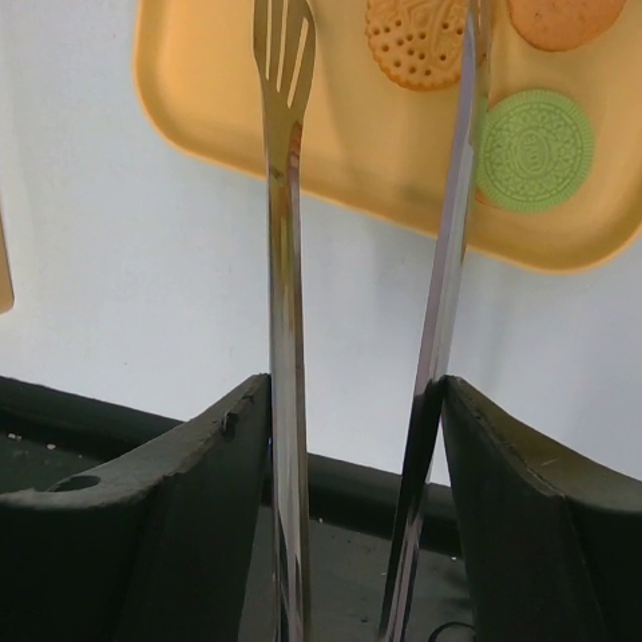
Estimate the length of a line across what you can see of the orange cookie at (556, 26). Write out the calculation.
Real size ≈ 3.2 cm
Opposite edges: (514, 26), (610, 26)
Size in pixels = 610 - 514 = 96 px
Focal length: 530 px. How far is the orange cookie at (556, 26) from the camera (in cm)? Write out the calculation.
Distance = focal length × real size / size in pixels = 530 × 3.2 / 96 = 17.7 cm
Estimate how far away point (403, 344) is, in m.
0.248
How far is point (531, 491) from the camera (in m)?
0.071
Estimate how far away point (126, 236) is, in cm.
26.6
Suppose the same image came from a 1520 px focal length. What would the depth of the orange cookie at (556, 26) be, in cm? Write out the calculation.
Distance = focal length × real size / size in pixels = 1520 × 3.2 / 96 = 50.7 cm
